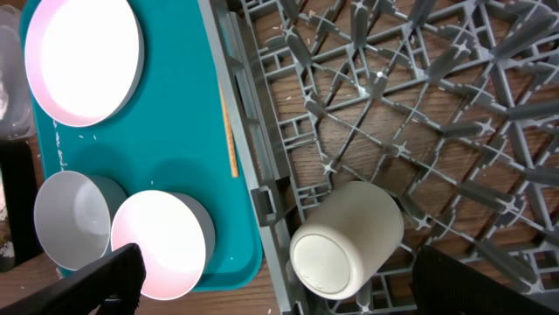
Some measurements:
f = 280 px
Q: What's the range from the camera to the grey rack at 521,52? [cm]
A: 24.0cm
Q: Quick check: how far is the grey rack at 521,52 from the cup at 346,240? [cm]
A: 22.5cm
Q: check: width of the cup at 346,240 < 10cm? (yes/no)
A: yes
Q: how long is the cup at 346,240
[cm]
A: 9.6cm
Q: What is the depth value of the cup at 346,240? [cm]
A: 18.2cm
